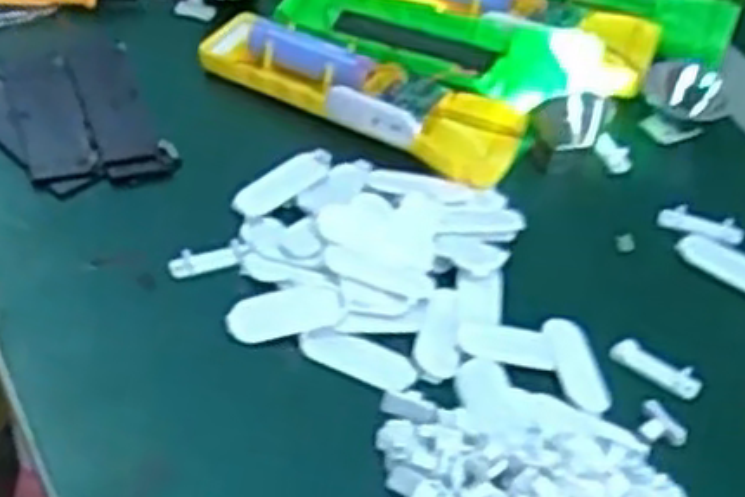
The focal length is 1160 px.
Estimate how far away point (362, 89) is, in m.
0.552
